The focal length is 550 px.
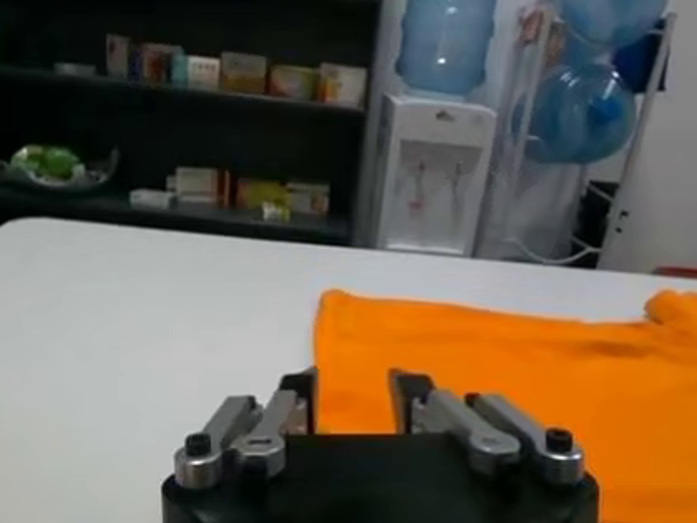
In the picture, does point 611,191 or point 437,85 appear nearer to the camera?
point 437,85

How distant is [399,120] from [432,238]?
38.0 centimetres

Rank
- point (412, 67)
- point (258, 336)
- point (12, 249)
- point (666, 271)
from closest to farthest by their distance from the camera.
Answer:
point (258, 336) < point (12, 249) < point (412, 67) < point (666, 271)

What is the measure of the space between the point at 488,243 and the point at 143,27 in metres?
1.38

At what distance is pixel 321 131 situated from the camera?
6.194ft

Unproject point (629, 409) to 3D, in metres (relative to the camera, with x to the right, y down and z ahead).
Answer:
(0.202, 0.106, 0.395)

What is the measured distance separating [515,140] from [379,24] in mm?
567

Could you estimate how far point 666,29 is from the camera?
149.2 cm

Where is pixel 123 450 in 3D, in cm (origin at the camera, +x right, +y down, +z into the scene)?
(-12.6, 10.6, 30.2)

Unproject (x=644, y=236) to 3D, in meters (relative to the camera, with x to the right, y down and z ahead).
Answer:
(1.120, -0.095, 2.079)

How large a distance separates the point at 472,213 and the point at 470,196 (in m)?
0.05

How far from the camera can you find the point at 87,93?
1814mm

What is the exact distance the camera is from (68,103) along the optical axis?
5.982ft

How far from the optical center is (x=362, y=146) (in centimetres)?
180.1

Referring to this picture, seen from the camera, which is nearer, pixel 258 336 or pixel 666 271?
pixel 258 336

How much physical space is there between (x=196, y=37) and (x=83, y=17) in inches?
14.66

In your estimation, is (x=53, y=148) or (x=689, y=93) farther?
(x=689, y=93)

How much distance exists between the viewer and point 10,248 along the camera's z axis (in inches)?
20.98

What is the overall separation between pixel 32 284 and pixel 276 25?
1.55 m

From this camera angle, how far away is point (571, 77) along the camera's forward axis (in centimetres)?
159.7

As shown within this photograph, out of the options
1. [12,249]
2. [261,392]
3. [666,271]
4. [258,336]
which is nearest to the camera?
[261,392]

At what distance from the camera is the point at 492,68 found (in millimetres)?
1836

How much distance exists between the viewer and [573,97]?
4.966 feet
